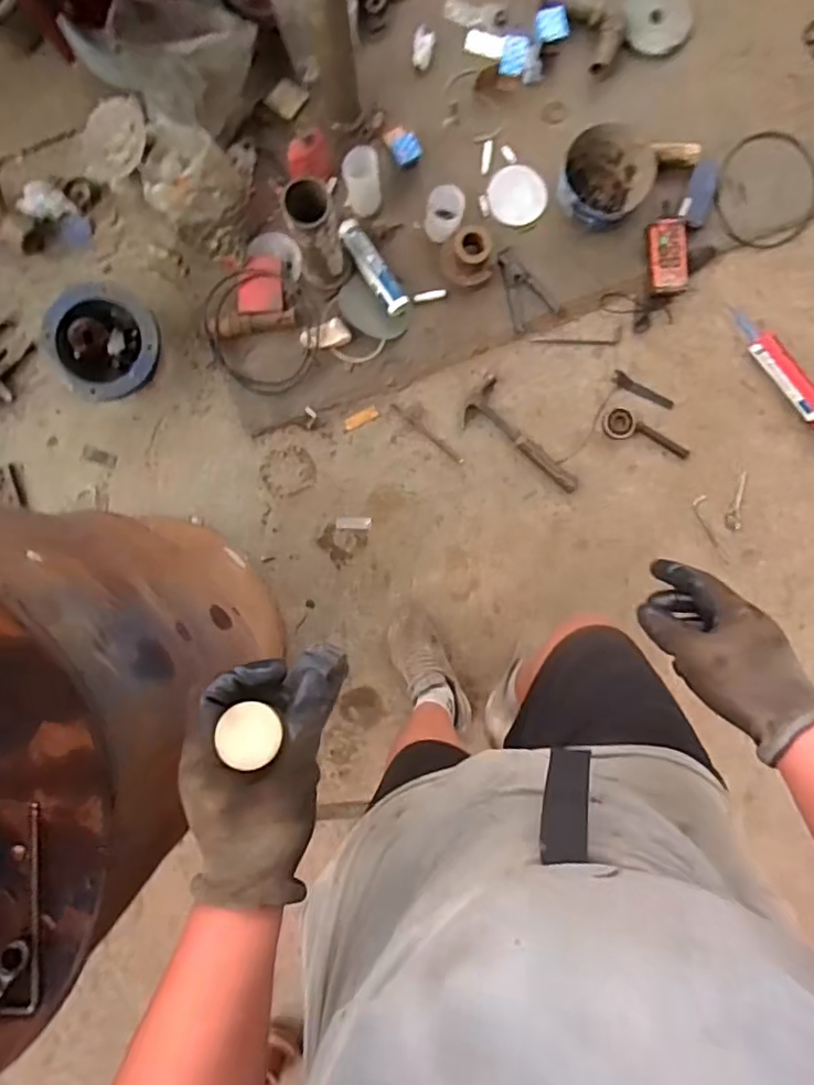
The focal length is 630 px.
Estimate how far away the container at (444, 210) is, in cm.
133.0
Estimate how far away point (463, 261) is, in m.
1.285
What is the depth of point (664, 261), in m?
1.375
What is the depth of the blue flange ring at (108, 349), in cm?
127.1
